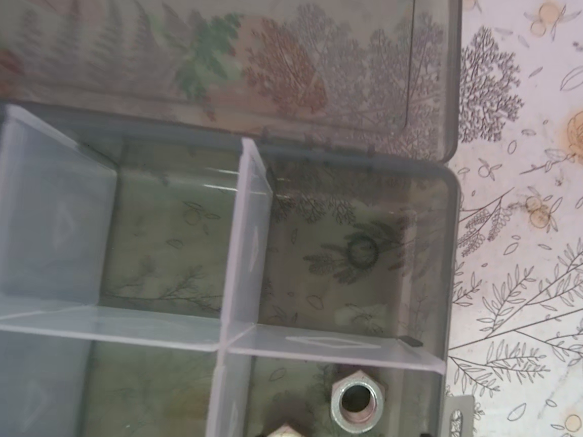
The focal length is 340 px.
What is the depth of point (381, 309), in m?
0.168
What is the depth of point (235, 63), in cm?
17.2
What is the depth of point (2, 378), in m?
0.111
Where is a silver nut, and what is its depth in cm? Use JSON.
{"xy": [356, 391], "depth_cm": 16.2}
